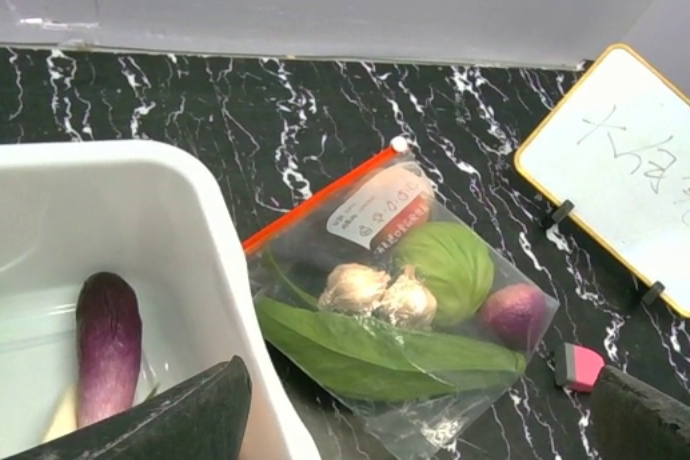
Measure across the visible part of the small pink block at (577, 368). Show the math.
Real size ≈ 4.7 cm
Endpoints: (572, 388), (583, 346)
Apparent size = √((583 − 572)² + (388 − 346)²) = 43 px
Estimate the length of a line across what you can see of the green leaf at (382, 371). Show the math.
Real size ≈ 6.1 cm
Endpoints: (377, 401), (391, 326)
Apparent size = √((391 − 377)² + (401 − 326)²) = 76 px
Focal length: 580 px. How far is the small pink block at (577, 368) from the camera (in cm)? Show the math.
Distance = focal length × real size ÷ apparent size = 580 × 4.7 ÷ 43 = 63.4 cm
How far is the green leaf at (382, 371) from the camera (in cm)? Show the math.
Distance = focal length × real size ÷ apparent size = 580 × 6.1 ÷ 76 = 46.6 cm
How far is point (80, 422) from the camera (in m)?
0.373
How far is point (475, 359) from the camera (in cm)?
50.1
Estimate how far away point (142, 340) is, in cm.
44.2
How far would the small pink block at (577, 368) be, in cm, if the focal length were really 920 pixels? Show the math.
Distance = focal length × real size ÷ apparent size = 920 × 4.7 ÷ 43 = 100.6 cm
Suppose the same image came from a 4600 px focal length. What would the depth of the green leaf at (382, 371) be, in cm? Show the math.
Distance = focal length × real size ÷ apparent size = 4600 × 6.1 ÷ 76 = 369.2 cm
